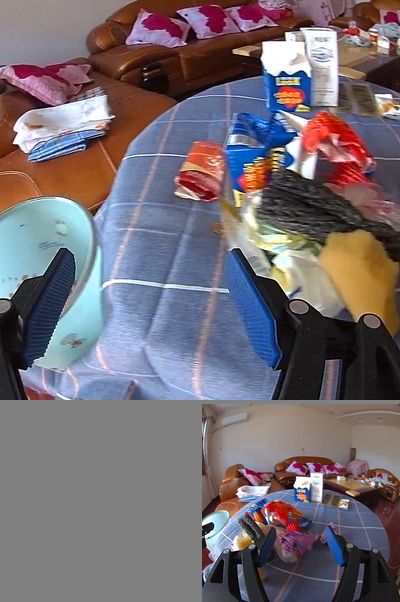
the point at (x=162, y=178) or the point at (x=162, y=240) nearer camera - The point at (x=162, y=240)
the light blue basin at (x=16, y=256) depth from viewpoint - 14 inches
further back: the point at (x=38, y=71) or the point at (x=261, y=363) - The point at (x=38, y=71)
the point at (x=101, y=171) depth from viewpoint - 33 inches
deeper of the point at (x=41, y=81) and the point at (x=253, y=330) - The point at (x=41, y=81)
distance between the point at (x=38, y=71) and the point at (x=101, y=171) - 36 inches
